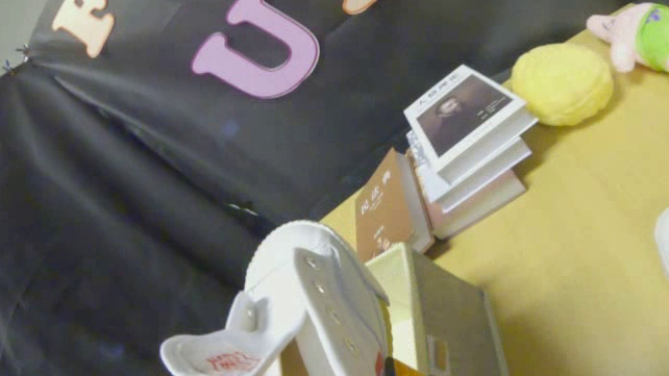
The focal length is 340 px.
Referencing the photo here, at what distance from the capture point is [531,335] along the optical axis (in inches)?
11.74

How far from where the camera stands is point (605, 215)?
318 millimetres

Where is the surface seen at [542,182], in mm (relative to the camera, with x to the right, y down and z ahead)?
(300, -17, 434)

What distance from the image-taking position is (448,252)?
19.49 inches

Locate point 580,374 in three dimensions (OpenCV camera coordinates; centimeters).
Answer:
(23.7, 20.4, 22.0)

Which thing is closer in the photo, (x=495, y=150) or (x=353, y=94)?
(x=495, y=150)

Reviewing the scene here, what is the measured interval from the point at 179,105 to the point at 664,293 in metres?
1.18

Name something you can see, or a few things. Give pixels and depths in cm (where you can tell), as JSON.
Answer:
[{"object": "small plush toy", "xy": [650, 38]}, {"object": "white shoe", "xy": [313, 311]}, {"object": "storage box", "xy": [453, 343], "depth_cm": 26.0}, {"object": "brown book", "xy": [385, 212], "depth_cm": 59.9}, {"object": "yellow knitted ball", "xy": [563, 83], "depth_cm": 39.2}]

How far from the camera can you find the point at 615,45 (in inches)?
14.33

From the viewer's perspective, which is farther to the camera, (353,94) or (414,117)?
(353,94)

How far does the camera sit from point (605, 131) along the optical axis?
38.8cm

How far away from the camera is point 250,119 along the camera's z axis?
0.98m

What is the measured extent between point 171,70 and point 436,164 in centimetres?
85.3

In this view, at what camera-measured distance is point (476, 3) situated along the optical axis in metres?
0.67

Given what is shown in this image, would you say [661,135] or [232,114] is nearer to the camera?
[661,135]

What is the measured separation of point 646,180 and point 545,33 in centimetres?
59.5

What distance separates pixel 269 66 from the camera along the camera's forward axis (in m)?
0.88

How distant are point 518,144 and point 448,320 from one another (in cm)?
30.5
